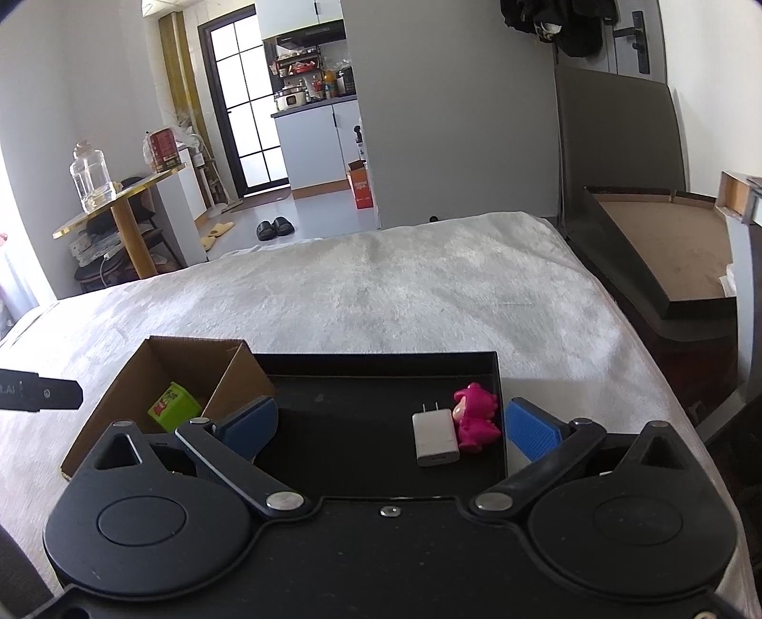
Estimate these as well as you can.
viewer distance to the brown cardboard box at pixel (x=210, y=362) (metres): 0.338
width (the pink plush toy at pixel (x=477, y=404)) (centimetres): 3.6
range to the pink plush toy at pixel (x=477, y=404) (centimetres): 29.8
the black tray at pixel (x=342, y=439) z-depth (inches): 12.8
